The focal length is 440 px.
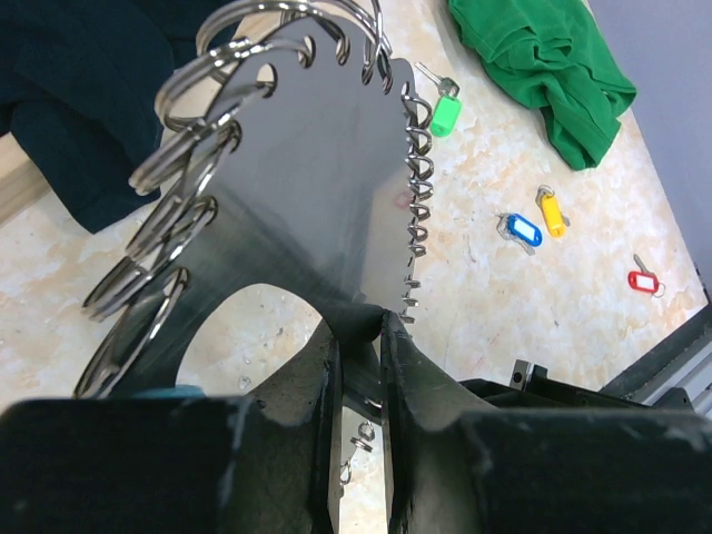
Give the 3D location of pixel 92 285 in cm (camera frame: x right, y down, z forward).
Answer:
(-16.9, 1.1, 27.1)

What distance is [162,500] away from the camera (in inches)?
1.17

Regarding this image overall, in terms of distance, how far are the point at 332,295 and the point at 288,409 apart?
0.054 metres

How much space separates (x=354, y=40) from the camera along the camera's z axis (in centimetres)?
9.8

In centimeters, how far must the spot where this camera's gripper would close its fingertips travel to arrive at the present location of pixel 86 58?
18.8

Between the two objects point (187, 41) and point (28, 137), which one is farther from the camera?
point (187, 41)

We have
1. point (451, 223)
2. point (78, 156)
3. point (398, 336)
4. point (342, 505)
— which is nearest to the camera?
point (398, 336)

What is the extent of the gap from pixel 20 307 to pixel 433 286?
0.295 meters

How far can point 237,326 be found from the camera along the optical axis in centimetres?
30.5

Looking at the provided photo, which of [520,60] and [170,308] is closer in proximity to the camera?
[170,308]

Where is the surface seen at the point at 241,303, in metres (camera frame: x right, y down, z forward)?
(-0.085, 0.025, 0.310)

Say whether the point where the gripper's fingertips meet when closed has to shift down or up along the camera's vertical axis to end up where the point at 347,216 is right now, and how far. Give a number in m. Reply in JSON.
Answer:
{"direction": "up", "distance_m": 0.033}

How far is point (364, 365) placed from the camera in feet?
0.476

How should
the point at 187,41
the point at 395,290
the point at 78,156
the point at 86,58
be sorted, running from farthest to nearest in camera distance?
the point at 187,41, the point at 78,156, the point at 86,58, the point at 395,290

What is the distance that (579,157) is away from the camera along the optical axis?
487 mm

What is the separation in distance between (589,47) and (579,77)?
0.074 metres

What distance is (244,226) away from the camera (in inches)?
3.67

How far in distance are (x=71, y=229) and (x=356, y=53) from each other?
251 mm

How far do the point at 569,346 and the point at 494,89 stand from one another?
0.929 feet

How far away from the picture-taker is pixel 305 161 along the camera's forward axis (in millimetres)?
101

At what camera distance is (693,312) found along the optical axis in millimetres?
560

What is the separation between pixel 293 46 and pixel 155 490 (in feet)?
0.276

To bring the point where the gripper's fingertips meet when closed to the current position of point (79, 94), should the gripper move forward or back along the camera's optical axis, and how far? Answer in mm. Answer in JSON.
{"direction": "forward", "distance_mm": 60}

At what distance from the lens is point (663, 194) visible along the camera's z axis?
577 mm

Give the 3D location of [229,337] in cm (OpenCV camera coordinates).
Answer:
(-9.2, 4.9, 30.2)

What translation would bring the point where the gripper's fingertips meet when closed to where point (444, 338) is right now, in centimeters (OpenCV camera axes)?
(7.1, 4.3, 23.1)

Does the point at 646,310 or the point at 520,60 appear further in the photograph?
the point at 646,310
